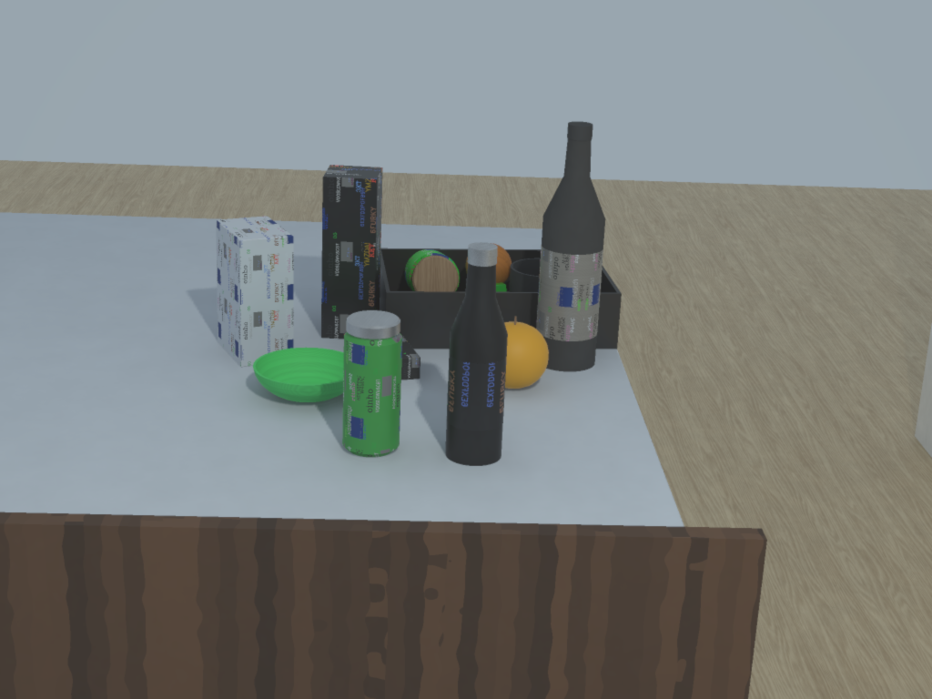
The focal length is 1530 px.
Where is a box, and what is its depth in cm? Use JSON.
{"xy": [254, 288], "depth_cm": 182.4}
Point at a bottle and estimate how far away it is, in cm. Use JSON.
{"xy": [572, 260], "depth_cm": 183.4}
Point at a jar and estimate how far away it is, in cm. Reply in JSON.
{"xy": [371, 383], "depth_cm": 157.8}
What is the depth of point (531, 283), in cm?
198.5
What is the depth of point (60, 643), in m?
1.21
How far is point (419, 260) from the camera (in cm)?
197.3
